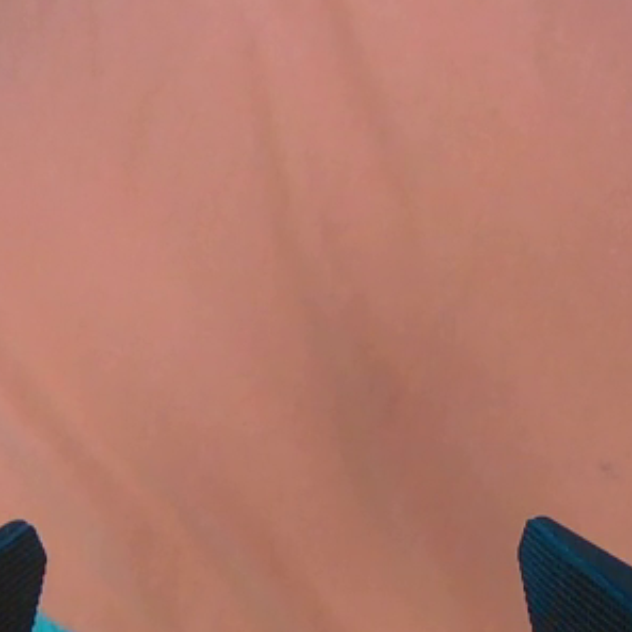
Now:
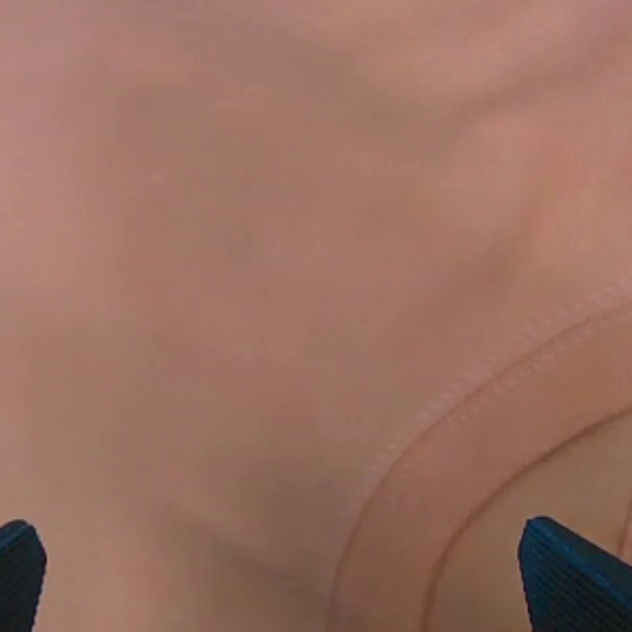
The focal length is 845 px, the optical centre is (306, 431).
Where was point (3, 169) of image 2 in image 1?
out of view
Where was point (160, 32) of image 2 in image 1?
out of view
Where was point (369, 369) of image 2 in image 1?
out of view
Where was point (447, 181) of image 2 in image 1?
out of view
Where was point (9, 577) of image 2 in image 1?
on the gripper
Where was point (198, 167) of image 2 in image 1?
out of view
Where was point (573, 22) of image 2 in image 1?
out of view
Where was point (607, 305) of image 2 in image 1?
out of view
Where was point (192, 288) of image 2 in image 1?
out of view
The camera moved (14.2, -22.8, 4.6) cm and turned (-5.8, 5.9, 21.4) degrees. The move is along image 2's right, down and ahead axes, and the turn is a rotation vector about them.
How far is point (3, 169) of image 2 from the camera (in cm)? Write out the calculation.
Same point in image 1: out of view, so can't triangulate
Depth ≈ 19.6 cm
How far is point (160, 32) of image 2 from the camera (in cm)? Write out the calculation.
Same point in image 1: out of view, so can't triangulate
Depth ≈ 18.7 cm
